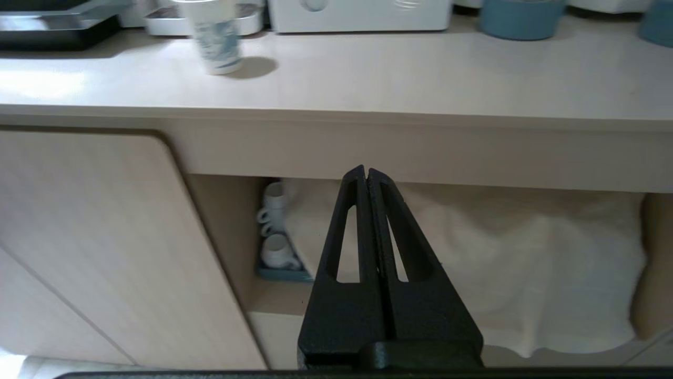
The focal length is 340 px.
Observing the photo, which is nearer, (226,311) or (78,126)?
(78,126)

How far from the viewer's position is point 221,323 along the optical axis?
2.434 ft

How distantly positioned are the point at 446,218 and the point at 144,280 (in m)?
0.583

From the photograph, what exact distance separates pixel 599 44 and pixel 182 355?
1.106m

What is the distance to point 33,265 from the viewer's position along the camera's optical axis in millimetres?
651

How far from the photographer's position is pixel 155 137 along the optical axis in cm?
41.1

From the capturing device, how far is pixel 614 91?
1.264ft

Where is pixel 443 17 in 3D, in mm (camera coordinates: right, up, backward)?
(163, 269, -527)

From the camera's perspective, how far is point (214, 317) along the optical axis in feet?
2.378

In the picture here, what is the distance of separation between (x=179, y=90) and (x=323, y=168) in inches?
7.86

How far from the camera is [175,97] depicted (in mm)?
405

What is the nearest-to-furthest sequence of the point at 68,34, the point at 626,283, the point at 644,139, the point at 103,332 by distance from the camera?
the point at 644,139, the point at 68,34, the point at 626,283, the point at 103,332

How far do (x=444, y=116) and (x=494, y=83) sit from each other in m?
0.101

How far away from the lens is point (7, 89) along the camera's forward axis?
0.435 m

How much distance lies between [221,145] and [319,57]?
187 mm

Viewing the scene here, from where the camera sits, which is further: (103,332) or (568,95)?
(103,332)

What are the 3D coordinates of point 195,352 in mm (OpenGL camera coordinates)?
(-368, -415, -876)

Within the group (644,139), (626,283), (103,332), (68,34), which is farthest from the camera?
(103,332)

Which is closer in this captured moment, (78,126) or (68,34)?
(78,126)

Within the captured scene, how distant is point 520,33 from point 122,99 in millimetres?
550

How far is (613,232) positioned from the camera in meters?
0.630

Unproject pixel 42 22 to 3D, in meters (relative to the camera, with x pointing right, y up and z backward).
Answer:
(-0.414, 0.237, -0.475)

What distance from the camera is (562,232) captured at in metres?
0.614
